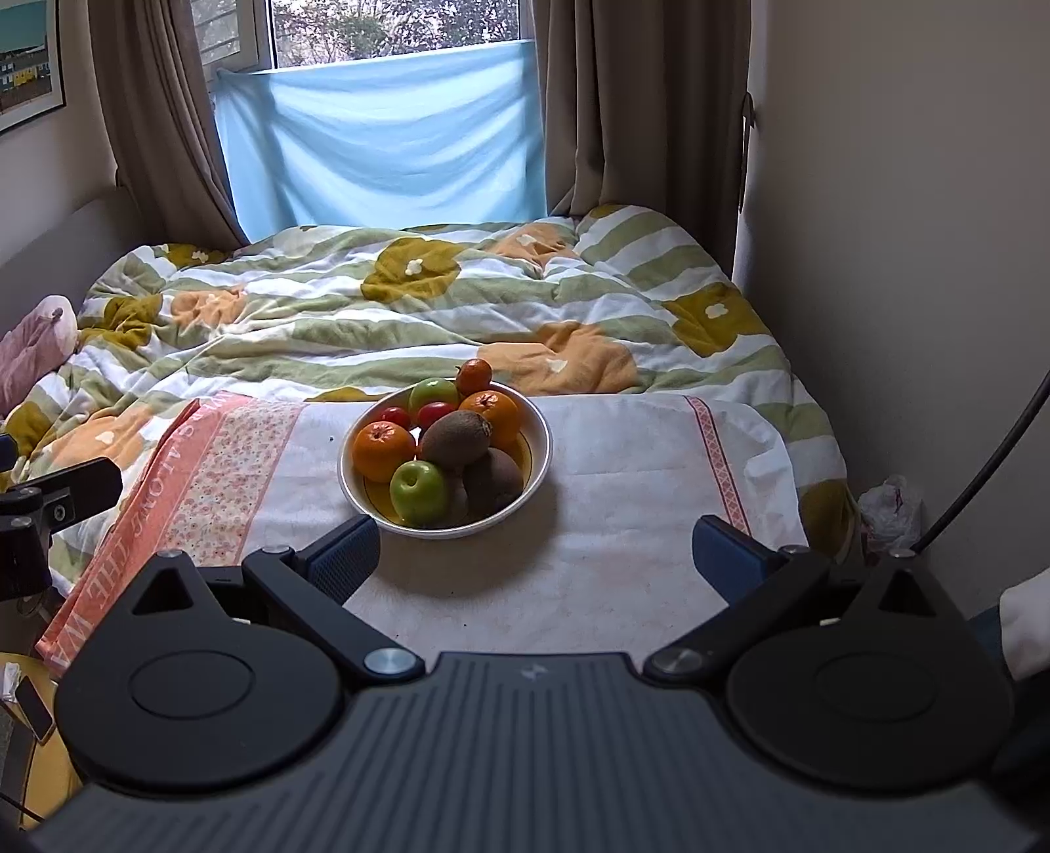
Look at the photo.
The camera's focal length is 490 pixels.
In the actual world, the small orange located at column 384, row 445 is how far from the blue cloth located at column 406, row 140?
about 137.9 cm
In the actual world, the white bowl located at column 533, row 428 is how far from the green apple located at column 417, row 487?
about 13.6 cm
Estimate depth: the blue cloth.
about 142.1 cm
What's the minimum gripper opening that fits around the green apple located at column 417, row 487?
about 4.7 cm
